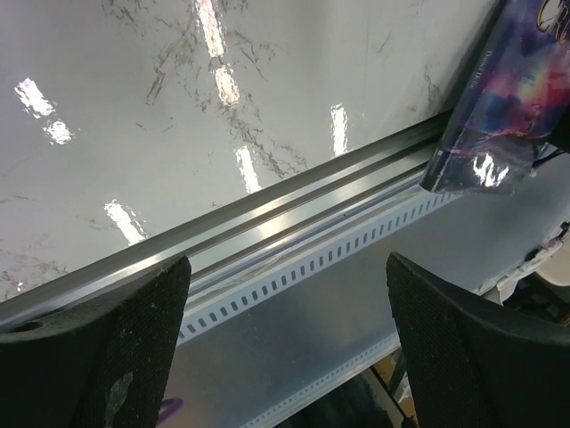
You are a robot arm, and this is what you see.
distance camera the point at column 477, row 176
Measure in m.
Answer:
0.32
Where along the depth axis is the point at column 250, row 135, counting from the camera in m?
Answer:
0.23
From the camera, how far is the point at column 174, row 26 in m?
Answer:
0.16
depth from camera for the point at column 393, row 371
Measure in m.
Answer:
0.92
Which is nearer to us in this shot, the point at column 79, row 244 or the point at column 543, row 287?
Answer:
point at column 79, row 244
